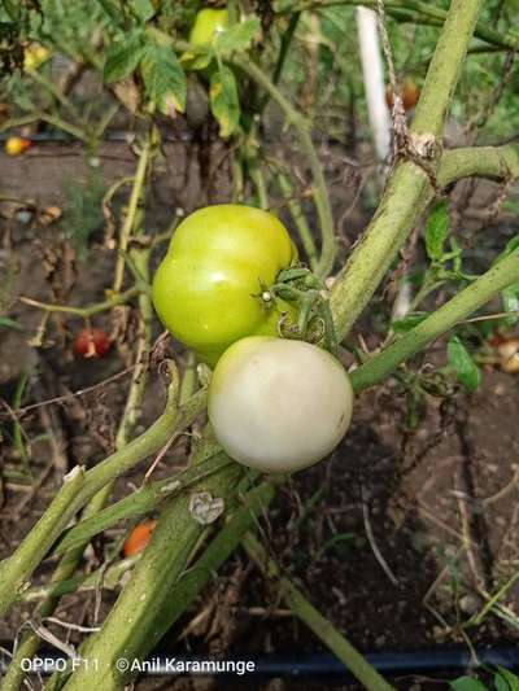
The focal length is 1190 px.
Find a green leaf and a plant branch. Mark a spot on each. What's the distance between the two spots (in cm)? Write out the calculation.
Green leaf: pixel (164, 78), depth: about 73.4 cm
Plant branch: pixel (149, 590), depth: about 50.8 cm
Gap across the image: about 27.0 cm
Depth gap = 73.4 - 50.8 = 22.6 cm
Total distance = sqrt(gap across the image^2 + depth gap^2) = sqrt(27.0^2 + 22.6^2) = 35.2 cm
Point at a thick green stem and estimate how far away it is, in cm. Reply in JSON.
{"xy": [140, 502], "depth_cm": 51.3}
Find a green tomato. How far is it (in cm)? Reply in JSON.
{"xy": [222, 278], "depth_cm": 52.5}
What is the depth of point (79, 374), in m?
1.230
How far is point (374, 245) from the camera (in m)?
0.512
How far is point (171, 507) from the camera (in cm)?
51.7
